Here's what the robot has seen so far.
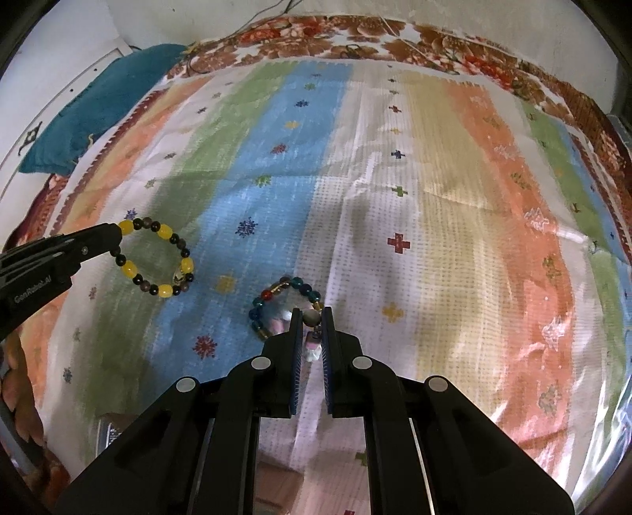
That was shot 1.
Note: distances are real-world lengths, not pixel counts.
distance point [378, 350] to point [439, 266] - 0.086 metres
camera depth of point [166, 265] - 0.216 metres
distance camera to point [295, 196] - 0.234 metres
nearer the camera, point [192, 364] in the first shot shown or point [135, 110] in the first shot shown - point [192, 364] in the first shot shown
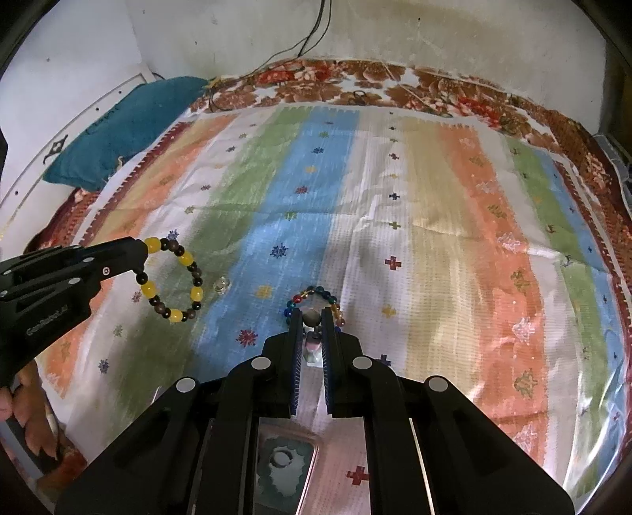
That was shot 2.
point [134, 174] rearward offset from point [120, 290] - 0.214 metres
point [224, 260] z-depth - 0.306 metres
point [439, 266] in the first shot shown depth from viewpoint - 0.184 metres
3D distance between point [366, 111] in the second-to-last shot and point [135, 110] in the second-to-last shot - 0.647 metres
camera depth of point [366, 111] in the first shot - 0.292 metres
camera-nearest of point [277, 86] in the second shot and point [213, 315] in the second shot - point [213, 315] in the second shot
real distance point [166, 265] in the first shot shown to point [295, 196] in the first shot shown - 0.151 metres
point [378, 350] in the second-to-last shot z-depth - 0.162 metres
